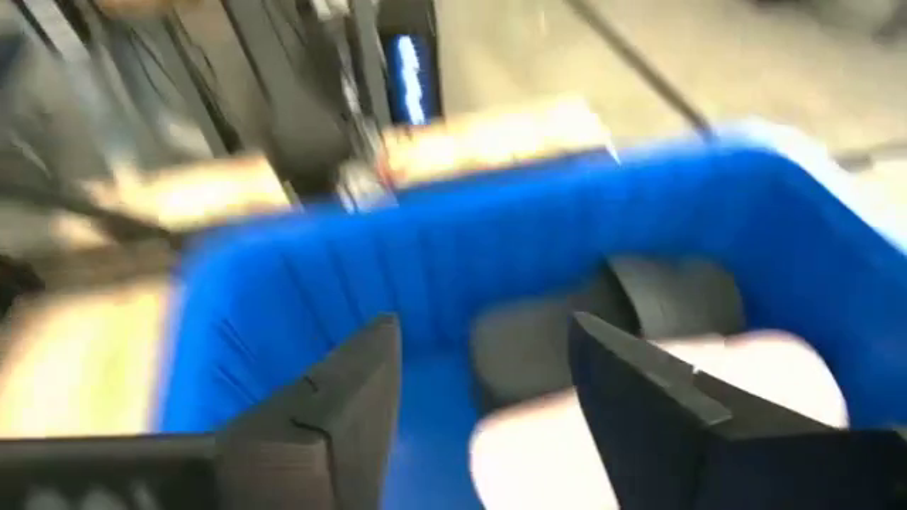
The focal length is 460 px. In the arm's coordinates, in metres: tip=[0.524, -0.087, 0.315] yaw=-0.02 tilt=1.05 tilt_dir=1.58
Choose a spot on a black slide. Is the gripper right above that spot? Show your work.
Black slide: pixel (669, 296)
Spot straight below the gripper: below the picture
Error right in the picture ≈ 0.147 m
Error up in the picture ≈ 0.146 m
Picture right, in the arm's axes = (cos(yaw), sin(yaw)) = (cos(-0.02), sin(-0.02)) = (1.000, -0.020)
Picture up, in the arm's axes = (-sin(yaw), cos(yaw)) = (0.020, 1.000)
Move = error right · picture right + error up · picture up = 0.147 · (1.000, -0.020) + 0.146 · (0.020, 1.000) = (0.150, 0.143) m
New position = tip + move = (0.524, -0.087) + (0.150, 0.143) = (0.674, 0.056) m
Length of the move = √(0.150² + 0.143²) = 0.207 m
Lined up (within 0.02 m)? 0.207 ≥ 0.02, so no
